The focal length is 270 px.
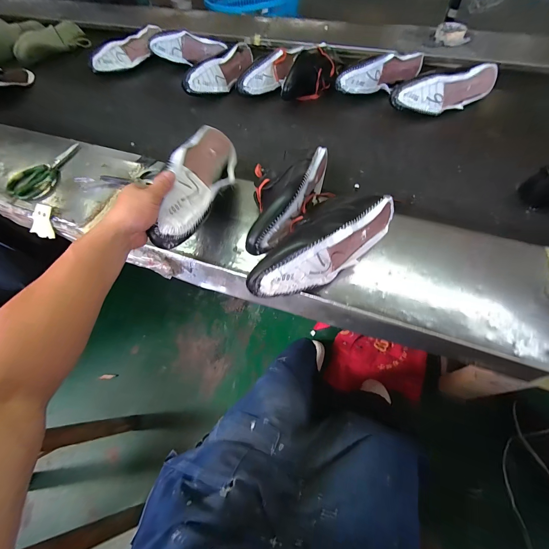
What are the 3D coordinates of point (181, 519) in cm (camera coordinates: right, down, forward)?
(-13.6, 35.8, 39.7)

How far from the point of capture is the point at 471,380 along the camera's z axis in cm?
74.4

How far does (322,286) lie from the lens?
45.4 centimetres

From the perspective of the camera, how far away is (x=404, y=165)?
0.64 m

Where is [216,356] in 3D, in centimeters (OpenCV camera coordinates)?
(-22.4, 31.8, 105.7)

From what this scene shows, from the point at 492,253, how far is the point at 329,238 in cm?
29.6

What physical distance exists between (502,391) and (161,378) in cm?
107.3

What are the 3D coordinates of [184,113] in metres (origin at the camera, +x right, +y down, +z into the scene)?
(-0.245, -0.440, 0.743)

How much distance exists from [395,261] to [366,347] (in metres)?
0.65

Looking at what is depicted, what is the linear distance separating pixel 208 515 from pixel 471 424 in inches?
32.98

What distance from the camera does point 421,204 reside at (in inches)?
22.38

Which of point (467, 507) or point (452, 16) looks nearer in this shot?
point (467, 507)

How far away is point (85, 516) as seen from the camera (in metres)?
0.84

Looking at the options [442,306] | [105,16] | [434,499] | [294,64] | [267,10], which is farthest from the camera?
[267,10]

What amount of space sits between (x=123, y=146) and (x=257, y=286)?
0.62 meters

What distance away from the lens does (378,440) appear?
0.48 m

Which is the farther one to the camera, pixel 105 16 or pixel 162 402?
pixel 105 16

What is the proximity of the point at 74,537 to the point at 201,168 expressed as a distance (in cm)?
89.7

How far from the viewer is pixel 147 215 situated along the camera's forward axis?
1.268ft

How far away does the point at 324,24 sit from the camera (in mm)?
909

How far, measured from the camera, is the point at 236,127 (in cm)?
74.5

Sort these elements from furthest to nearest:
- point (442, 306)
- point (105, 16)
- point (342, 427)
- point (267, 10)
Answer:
point (267, 10)
point (105, 16)
point (342, 427)
point (442, 306)

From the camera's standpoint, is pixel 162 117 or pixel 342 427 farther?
pixel 162 117
